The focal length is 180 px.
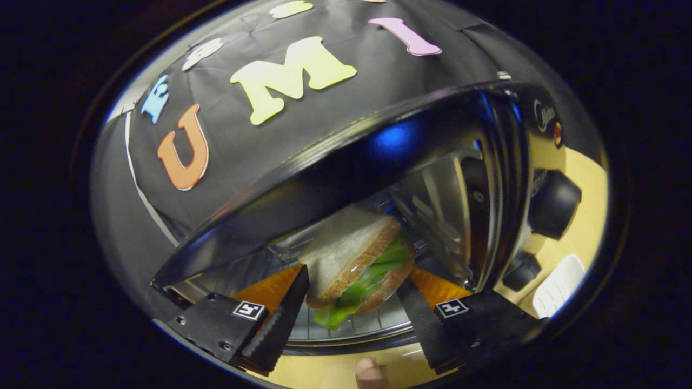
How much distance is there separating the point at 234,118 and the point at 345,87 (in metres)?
0.37

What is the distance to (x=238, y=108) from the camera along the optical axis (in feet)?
1.33

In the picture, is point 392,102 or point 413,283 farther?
point 392,102

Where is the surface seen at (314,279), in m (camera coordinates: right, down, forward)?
(-0.027, 0.075, 0.126)

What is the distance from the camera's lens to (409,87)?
0.41m

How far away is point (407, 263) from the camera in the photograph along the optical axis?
0.11m

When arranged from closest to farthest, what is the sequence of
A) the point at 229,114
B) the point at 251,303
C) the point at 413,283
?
the point at 251,303 < the point at 413,283 < the point at 229,114

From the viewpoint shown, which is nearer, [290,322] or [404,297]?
[290,322]

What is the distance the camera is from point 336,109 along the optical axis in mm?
439

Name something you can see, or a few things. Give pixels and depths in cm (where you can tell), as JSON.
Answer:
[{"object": "electric oven", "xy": [378, 161]}, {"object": "wire rack", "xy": [367, 324]}, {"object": "sandwich", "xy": [354, 265], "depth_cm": 10.5}]

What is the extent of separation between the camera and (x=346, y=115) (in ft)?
1.46

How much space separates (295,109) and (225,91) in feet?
1.00

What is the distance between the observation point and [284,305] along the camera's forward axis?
0.259 feet

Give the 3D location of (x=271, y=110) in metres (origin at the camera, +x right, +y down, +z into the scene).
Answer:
(-0.230, -0.300, 0.424)

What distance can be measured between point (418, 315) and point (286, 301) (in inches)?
3.18

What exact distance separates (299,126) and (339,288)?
480 mm

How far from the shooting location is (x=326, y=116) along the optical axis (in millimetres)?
446

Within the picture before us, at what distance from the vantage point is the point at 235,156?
0.46m
